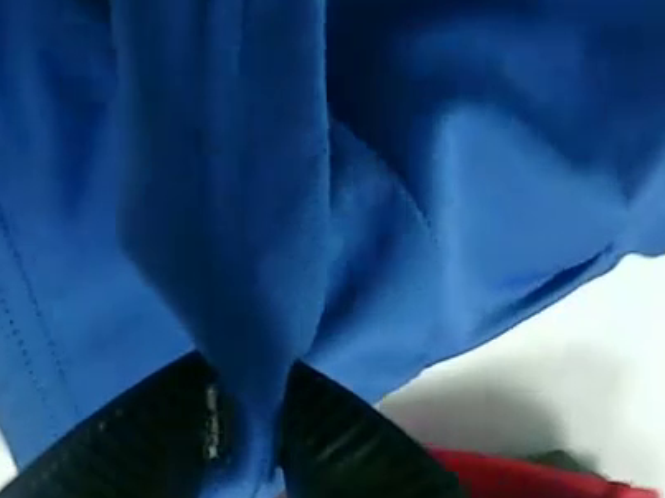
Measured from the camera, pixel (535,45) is 7 in away.
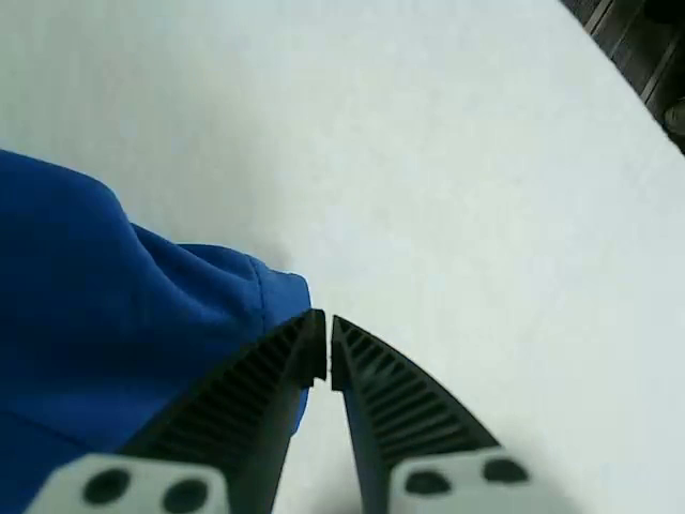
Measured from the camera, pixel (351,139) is 7 in away.
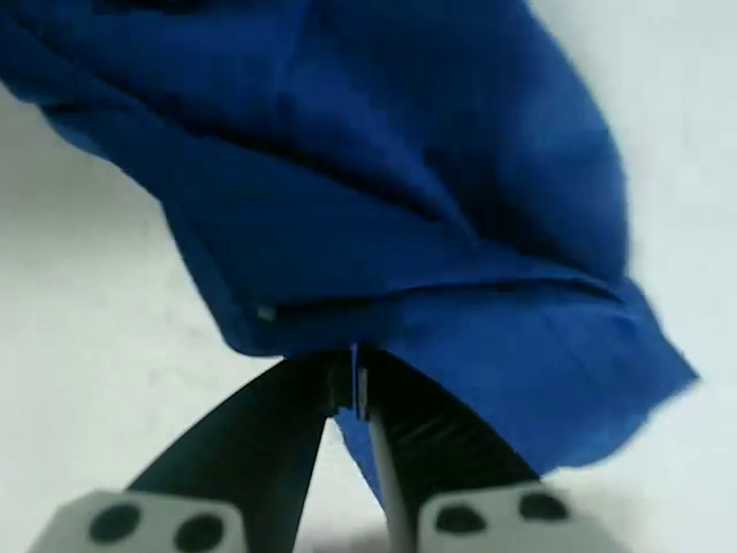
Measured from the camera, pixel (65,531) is 3 in away.
